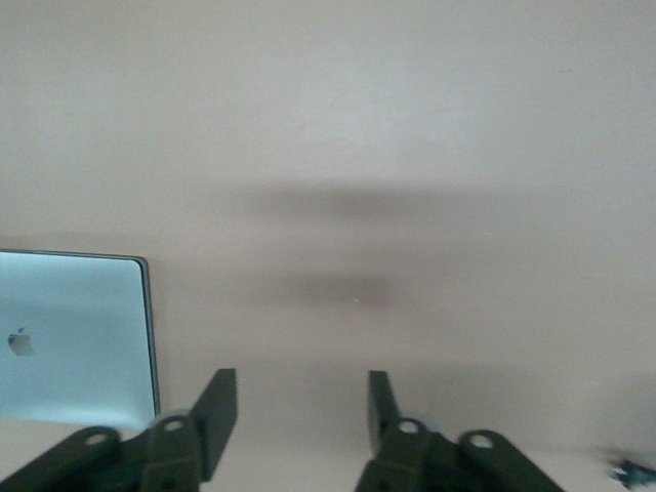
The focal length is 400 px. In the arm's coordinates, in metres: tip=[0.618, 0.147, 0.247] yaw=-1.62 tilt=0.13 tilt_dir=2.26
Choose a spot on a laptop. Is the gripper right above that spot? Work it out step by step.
Laptop: at (72, 337)
Going straight down, the gripper lands at: (341, 256)
Offset right in the image ≈ -0.306 m
Offset up in the image ≈ -0.097 m
Image right, in the arm's axes = (cos(yaw), sin(yaw)) = (cos(-1.62), sin(-1.62)) = (-0.049, -0.999)
Image up, in the arm's axes = (-sin(yaw), cos(yaw)) = (0.999, -0.049)
Move = offset right × image right + offset up × image up = -0.306 × (-0.049, -0.999) + (-0.097) × (0.999, -0.049) = (-0.082, 0.310) m
New position = tip + move = (0.618, 0.147) + (-0.082, 0.310) = (0.536, 0.457) m
Distance to move = √((-0.082)² + 0.310²) = 0.321 m
Lined up (within 0.02 m)? 0.321 ≥ 0.02, so no
